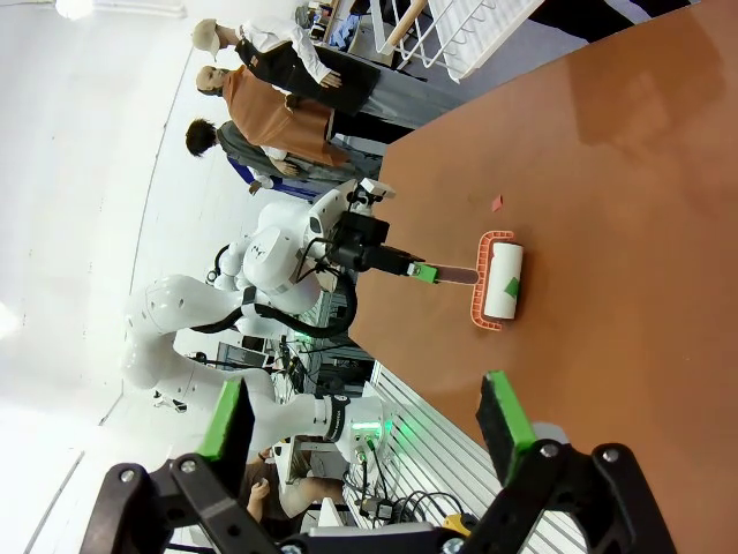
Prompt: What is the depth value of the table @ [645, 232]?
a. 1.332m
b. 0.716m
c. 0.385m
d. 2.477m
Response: c

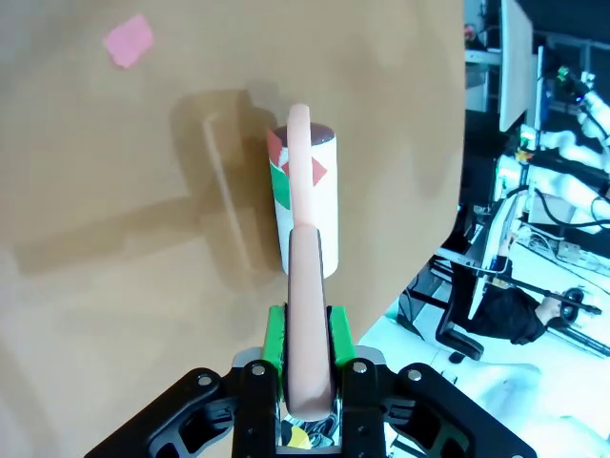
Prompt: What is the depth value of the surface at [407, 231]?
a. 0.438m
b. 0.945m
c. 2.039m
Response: a

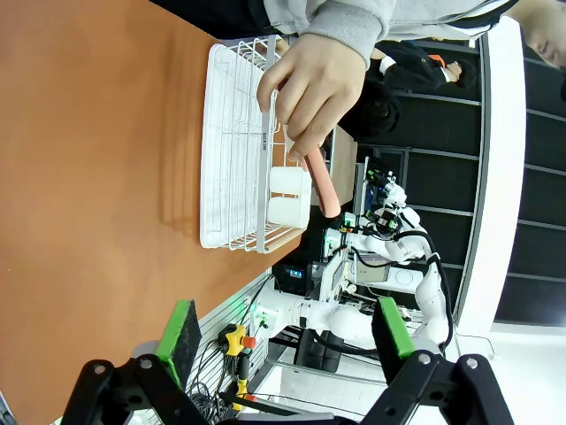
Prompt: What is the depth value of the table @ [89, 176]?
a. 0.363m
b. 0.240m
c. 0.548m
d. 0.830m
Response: a

